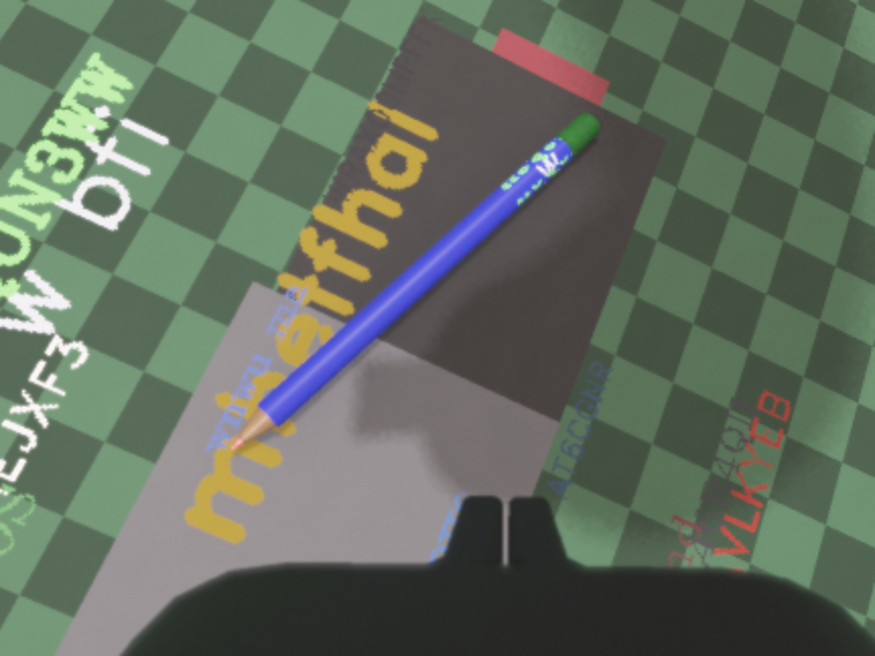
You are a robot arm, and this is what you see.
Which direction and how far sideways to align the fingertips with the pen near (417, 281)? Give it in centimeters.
2.2 left
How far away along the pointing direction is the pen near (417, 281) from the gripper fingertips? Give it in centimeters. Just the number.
5.8
